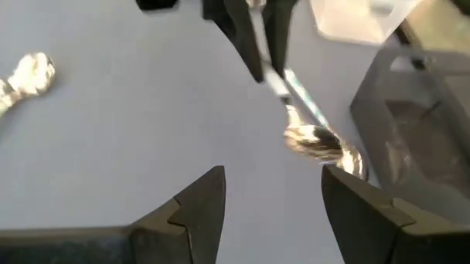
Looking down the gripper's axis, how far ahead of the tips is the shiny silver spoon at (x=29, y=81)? Close to 7.2 inches.
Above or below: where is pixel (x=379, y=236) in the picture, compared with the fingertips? In the picture, pixel (x=379, y=236) is below the fingertips.
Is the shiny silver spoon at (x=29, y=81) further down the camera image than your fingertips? No.
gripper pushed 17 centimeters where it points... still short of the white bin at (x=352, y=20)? Yes.
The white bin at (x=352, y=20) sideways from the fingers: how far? 6.2 inches to the right, roughly.
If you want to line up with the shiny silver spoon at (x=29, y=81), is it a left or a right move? I'm going with left.
